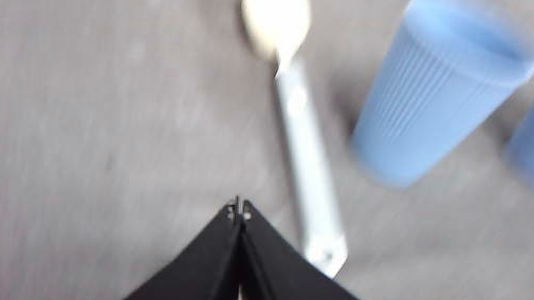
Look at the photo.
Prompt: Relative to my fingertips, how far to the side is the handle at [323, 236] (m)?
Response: It's 0.048 m to the right.

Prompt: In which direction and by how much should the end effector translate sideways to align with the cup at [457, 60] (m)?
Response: 0.119 m to the right or so.

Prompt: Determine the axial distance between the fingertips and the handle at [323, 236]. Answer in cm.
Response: Roughly 11.9 cm.

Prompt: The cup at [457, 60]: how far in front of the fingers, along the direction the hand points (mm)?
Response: 143 mm in the pointing direction.

